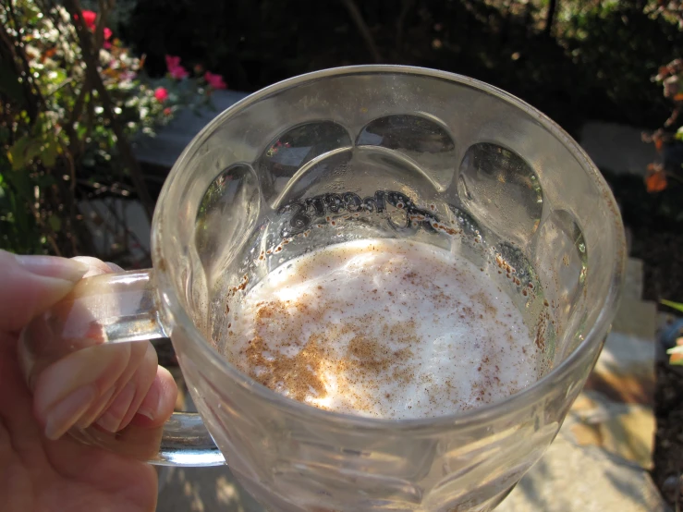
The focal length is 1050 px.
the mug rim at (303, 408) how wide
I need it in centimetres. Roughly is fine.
9
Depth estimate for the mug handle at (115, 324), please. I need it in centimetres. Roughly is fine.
20
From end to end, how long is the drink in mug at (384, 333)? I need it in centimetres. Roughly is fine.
7
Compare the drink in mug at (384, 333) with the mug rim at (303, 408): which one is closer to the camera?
mug rim
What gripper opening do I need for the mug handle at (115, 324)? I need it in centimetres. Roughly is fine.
3
